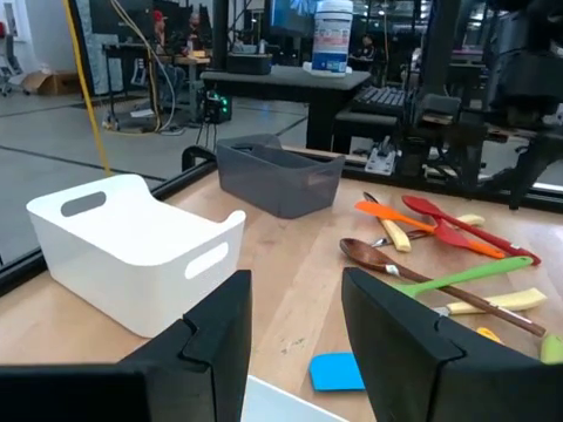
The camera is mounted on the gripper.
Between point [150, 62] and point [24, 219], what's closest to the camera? point [24, 219]
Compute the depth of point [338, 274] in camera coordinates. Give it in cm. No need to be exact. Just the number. 44
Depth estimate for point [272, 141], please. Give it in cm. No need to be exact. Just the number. 73
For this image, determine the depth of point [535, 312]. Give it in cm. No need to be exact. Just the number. 41
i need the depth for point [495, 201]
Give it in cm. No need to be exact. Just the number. 69
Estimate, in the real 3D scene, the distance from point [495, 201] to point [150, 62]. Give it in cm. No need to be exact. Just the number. 437
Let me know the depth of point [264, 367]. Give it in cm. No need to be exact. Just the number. 31
